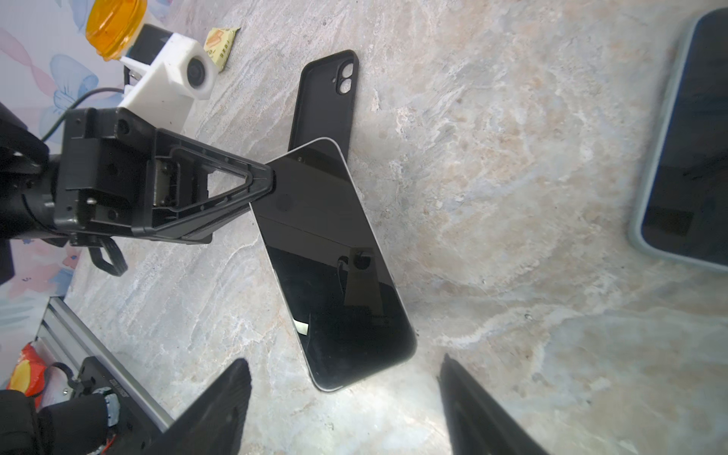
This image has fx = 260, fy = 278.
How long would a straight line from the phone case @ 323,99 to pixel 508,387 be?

My estimate is 29.8 cm.

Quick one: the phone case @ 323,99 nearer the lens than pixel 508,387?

no

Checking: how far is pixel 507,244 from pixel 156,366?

41.6 cm or so.

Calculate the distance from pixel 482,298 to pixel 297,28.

I get 37.0 cm.

